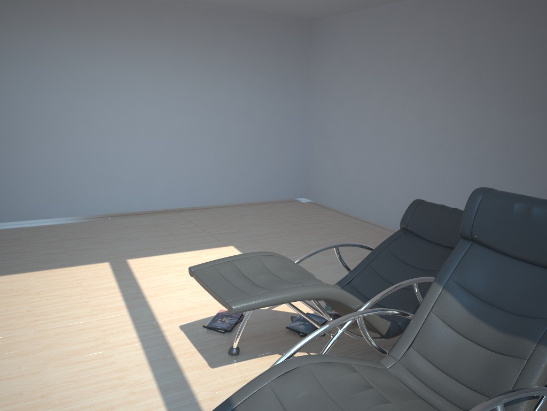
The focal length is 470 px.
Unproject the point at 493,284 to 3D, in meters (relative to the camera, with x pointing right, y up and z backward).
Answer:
(1.06, -0.38, -2.28)

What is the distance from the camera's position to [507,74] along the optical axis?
4.80 m

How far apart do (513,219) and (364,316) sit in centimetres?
86

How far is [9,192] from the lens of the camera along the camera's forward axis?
19.5ft

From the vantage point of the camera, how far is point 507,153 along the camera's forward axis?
4865 millimetres

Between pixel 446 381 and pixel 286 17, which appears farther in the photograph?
pixel 286 17

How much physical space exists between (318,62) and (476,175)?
3.42m

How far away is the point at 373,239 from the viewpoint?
5.99 metres

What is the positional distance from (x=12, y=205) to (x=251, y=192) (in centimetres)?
342

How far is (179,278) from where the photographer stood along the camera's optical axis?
446 centimetres

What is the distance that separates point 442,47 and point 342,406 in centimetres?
477

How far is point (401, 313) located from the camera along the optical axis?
8.06 ft

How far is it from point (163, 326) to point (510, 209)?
8.13ft

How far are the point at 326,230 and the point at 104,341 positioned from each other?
11.9ft

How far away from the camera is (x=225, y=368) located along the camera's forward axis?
299cm

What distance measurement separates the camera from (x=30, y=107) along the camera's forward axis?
19.3 ft

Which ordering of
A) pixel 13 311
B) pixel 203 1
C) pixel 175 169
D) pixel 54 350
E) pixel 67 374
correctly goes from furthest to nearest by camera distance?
pixel 175 169 → pixel 203 1 → pixel 13 311 → pixel 54 350 → pixel 67 374

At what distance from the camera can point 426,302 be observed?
2430mm

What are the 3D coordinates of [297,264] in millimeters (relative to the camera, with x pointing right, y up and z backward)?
(154, -383, -3077)

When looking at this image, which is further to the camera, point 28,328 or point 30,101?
point 30,101

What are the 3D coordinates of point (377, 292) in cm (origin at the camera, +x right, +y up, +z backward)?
(71, -60, -324)

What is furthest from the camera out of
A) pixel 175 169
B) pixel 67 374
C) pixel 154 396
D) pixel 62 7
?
pixel 175 169

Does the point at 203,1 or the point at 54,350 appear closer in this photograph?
the point at 54,350
